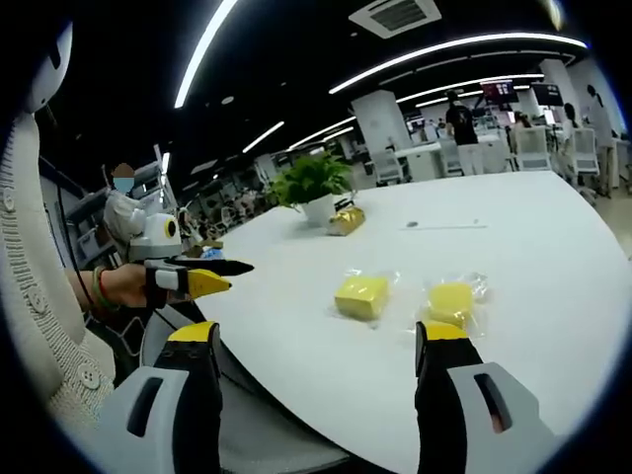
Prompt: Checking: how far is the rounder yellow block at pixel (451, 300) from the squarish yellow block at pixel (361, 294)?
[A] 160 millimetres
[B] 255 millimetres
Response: [A] 160 millimetres

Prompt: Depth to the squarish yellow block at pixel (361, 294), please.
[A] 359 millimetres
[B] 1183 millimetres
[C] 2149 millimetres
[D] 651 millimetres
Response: [A] 359 millimetres

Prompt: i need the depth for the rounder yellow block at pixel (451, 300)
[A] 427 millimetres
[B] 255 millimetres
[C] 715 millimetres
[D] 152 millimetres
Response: [B] 255 millimetres

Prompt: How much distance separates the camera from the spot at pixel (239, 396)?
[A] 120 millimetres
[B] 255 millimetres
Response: [B] 255 millimetres

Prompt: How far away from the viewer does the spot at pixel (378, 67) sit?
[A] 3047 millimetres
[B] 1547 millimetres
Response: [A] 3047 millimetres

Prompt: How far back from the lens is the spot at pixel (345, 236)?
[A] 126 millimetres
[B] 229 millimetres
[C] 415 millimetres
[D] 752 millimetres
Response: [D] 752 millimetres

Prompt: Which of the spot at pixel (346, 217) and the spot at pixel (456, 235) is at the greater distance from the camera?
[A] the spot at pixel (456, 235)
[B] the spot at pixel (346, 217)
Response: [B] the spot at pixel (346, 217)

